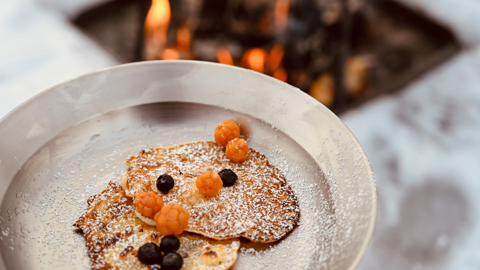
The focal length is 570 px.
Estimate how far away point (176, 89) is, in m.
0.35
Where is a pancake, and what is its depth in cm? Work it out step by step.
Pixel: (232, 204)
Endpoints: (127, 159), (298, 217)
Apparent size = √((298 − 127)² + (217 − 159)²) = 181 px
Actual size ≈ 9.7 cm
Distance = focal length × actual size / apparent size = 570 × 9.7 / 181 = 30.5 cm
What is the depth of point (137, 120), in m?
0.34
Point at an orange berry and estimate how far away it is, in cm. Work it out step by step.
Pixel: (172, 219)
Endpoints: (156, 227), (187, 211)
Apparent size = √((187 − 156)² + (227 − 211)²) = 35 px
Actual size ≈ 1.7 cm
Distance = focal length × actual size / apparent size = 570 × 1.7 / 35 = 27.7 cm
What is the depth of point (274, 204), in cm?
30.1
